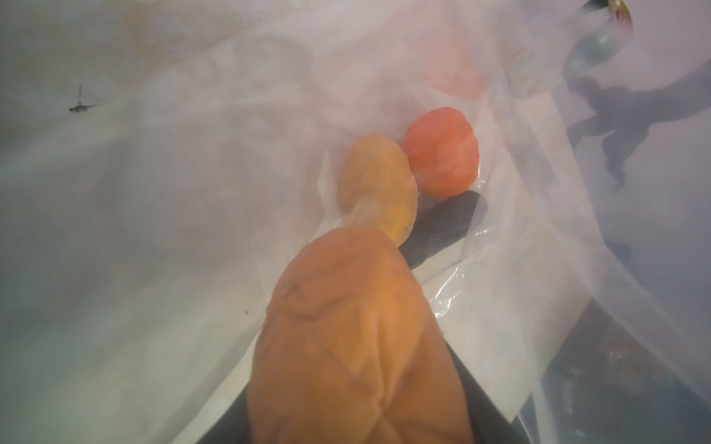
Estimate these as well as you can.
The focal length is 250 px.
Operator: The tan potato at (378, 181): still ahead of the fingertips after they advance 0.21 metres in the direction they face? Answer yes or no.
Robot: no
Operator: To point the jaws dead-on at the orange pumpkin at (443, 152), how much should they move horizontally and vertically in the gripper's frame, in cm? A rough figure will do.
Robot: 7 centimetres right, then 4 centimetres up
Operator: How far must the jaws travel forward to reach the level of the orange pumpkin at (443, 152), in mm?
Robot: 148 millimetres
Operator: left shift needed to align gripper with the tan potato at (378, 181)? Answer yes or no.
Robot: no
